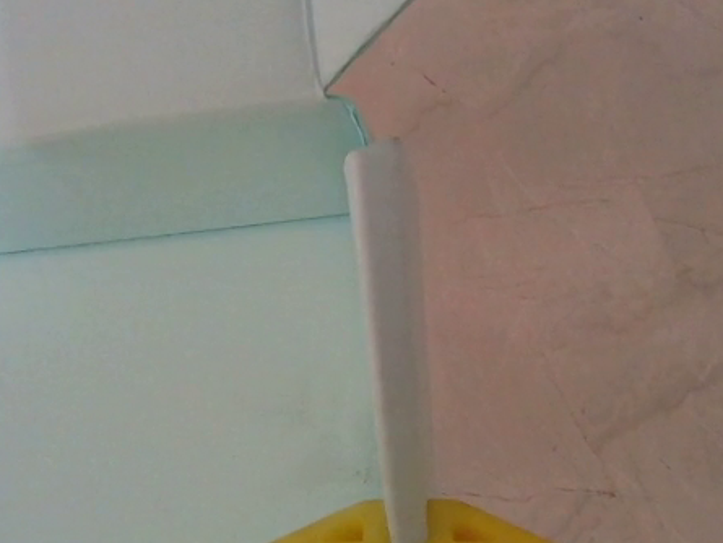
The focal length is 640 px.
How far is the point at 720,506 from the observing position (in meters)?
0.200

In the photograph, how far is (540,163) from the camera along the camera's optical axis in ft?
0.860

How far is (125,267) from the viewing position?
0.131 m

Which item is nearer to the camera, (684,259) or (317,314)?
(317,314)

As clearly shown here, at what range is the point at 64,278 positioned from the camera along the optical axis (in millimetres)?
133

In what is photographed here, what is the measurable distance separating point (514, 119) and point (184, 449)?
0.205 m

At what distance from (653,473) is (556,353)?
5.6 cm

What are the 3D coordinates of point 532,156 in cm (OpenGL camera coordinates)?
(7.2, 4.8, -26.5)

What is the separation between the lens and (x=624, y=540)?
22.2cm

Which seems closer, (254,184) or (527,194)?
(254,184)

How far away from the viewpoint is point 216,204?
4.77 inches

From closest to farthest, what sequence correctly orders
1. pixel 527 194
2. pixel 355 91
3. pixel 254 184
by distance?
pixel 254 184 < pixel 527 194 < pixel 355 91

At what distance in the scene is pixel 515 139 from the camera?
10.70 inches

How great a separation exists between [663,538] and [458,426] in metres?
0.094

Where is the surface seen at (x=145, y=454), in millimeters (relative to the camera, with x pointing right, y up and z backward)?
(-42, -36, -126)

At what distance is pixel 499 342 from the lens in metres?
0.267

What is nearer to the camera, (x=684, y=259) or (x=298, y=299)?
(x=298, y=299)

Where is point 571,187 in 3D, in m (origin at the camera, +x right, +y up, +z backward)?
(0.084, 0.033, -0.251)

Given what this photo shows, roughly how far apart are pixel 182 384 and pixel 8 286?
1.68 inches

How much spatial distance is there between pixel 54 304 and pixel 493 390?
185 millimetres

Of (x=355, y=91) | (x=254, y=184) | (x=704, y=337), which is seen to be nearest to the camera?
(x=254, y=184)

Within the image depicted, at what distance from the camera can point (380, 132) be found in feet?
1.086

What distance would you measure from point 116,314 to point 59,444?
0.094ft
